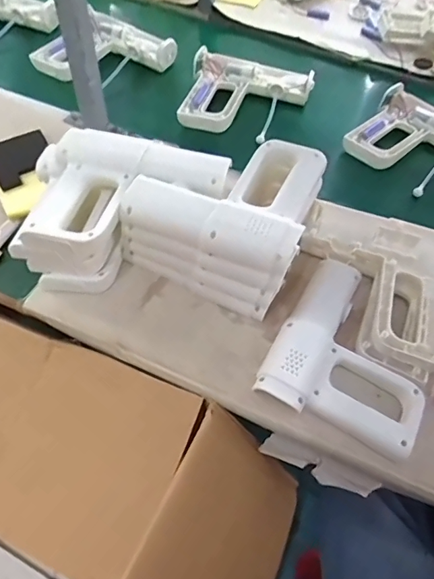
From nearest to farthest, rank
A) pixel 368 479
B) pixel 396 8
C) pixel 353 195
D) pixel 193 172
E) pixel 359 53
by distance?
pixel 368 479, pixel 193 172, pixel 353 195, pixel 359 53, pixel 396 8

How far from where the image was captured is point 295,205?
1.966 feet

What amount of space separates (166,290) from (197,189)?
5.37 inches

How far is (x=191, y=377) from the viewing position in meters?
0.532

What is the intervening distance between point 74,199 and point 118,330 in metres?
0.162

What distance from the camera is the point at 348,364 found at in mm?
530

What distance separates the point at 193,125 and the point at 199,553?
2.084 feet

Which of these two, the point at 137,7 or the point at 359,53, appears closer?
the point at 359,53

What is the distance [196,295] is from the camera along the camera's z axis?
594 millimetres

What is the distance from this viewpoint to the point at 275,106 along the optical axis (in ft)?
2.667

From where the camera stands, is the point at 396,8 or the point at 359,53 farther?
the point at 396,8

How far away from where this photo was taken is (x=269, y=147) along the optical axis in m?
0.576

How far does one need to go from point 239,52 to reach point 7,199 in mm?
636

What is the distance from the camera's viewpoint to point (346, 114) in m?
0.971

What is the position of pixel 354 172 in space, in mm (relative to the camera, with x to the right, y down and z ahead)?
(236, -201, 767)

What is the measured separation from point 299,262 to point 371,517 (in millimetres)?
367

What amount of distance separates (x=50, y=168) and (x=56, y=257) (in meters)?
0.126

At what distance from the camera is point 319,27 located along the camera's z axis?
944mm

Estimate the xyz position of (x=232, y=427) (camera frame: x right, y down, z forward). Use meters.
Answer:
(0.019, 0.164, 0.538)

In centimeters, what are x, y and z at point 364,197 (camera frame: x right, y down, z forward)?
(25.4, -15.8, 76.2)

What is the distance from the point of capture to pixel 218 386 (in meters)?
0.529

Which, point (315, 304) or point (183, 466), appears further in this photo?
point (315, 304)

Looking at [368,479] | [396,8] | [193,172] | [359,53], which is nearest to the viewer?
[368,479]
